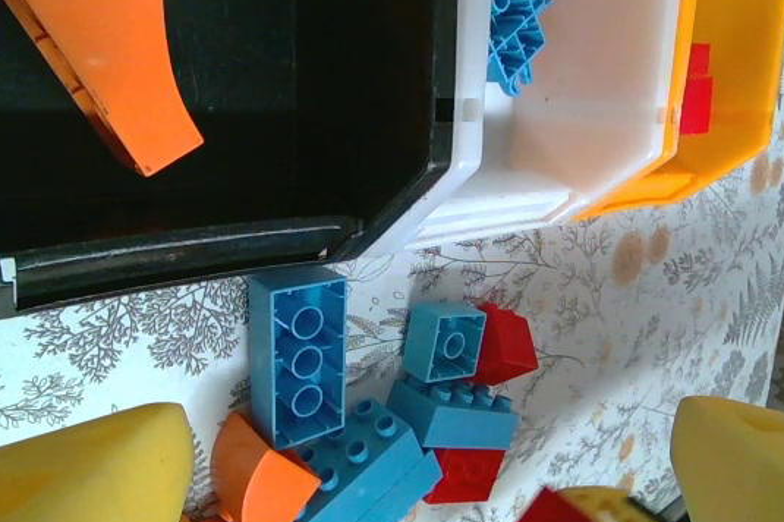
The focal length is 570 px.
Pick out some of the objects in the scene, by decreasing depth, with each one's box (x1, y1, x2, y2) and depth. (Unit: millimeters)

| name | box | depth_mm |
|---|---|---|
| red toy brick | [680, 76, 714, 135] | 320 |
| red toy brick | [424, 449, 506, 504] | 290 |
| red toy brick | [469, 304, 538, 386] | 284 |
| blue toy brick | [387, 377, 520, 450] | 264 |
| blue toy brick | [403, 304, 487, 383] | 263 |
| blue toy brick | [248, 267, 347, 449] | 216 |

